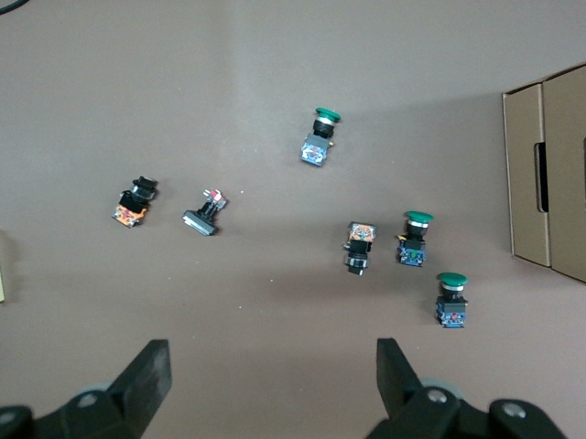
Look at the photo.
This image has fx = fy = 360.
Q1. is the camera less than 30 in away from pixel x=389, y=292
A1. yes

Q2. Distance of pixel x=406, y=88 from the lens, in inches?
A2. 20.2

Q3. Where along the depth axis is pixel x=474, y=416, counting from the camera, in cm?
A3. 10.1

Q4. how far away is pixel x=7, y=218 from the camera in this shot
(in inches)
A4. 22.1

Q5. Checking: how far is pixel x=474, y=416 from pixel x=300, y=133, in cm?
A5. 46.7

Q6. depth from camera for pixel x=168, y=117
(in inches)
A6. 20.9

